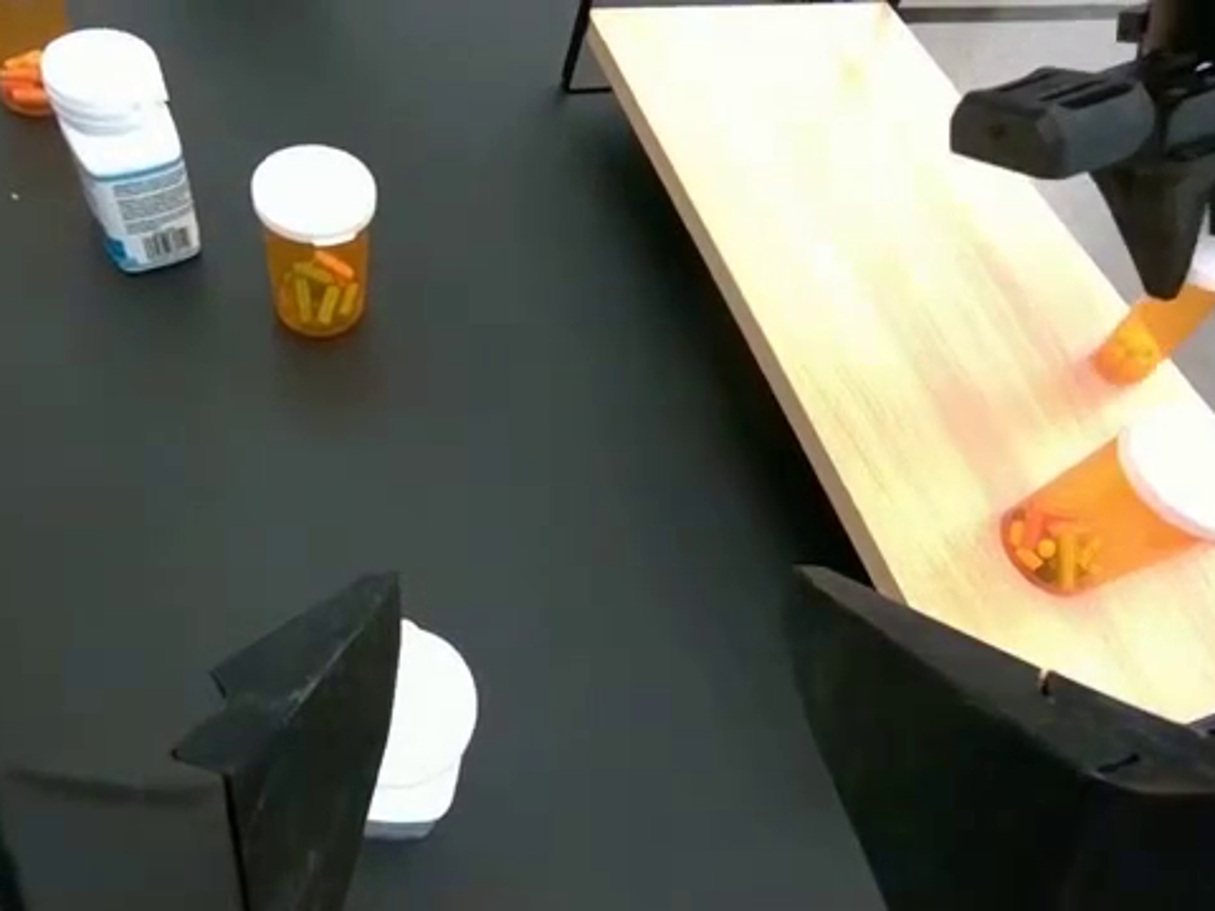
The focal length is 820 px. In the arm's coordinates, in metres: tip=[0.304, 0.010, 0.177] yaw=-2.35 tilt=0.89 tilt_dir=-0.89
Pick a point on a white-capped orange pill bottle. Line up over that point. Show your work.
White-capped orange pill bottle: pixel (1170, 492)
Going straight down, the gripper lands at: (463, 798)
Error right in the image: about 0.205 m
Error up in the image: about 0.077 m
Image right, in the arm's axes = (cos(yaw), sin(yaw)) = (cos(-2.35), sin(-2.35)) = (-0.703, -0.711)
Image up, in the arm's axes = (-sin(yaw), cos(yaw)) = (0.711, -0.703)
Move = error right * image right + error up * image up = 0.205 * (-0.703, -0.711) + 0.077 * (0.711, -0.703) = (-0.089, -0.200) m
New position = tip + move = (0.304, 0.010) + (-0.089, -0.200) = (0.215, -0.190) m
Length of the move = sqrt((-0.089)^2 + (-0.200)^2) = 0.219 m
Already lined up (within 0.02 m)? 0.219 >= 0.02, so no
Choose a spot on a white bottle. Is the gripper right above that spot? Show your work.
White bottle: pixel (99, 64)
Going straight down, the gripper lands at: (463, 798)
Error right in the image: about -0.146 m
Error up in the image: about 0.229 m
Image right, in the arm's axes = (cos(yaw), sin(yaw)) = (cos(-2.35), sin(-2.35)) = (-0.703, -0.711)
Image up, in the arm's axes = (-sin(yaw), cos(yaw)) = (0.711, -0.703)
Move = error right * image right + error up * image up = -0.146 * (-0.703, -0.711) + 0.229 * (0.711, -0.703) = (0.265, -0.057) m
New position = tip + move = (0.304, 0.010) + (0.265, -0.057) = (0.569, -0.047) m
Length of the move = sqrt(0.265^2 + (-0.057)^2) = 0.271 m
Lined up (within 0.02 m)? 0.271 >= 0.02, so no
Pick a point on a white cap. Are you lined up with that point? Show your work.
White cap: pixel (315, 193)
Going straight down, the gripper lands at: (463, 798)
Error right in the image: about -0.068 m
Error up in the image: about 0.198 m
Image right, in the arm's axes = (cos(yaw), sin(yaw)) = (cos(-2.35), sin(-2.35)) = (-0.703, -0.711)
Image up, in the arm's axes = (-sin(yaw), cos(yaw)) = (0.711, -0.703)
Move = error right * image right + error up * image up = -0.068 * (-0.703, -0.711) + 0.198 * (0.711, -0.703) = (0.189, -0.091) m
New position = tip + move = (0.304, 0.010) + (0.189, -0.091) = (0.493, -0.081) m
Length of the move = sqrt(0.189^2 + (-0.091)^2) = 0.210 m
Lined up (within 0.02 m)? 0.210 >= 0.02, so no
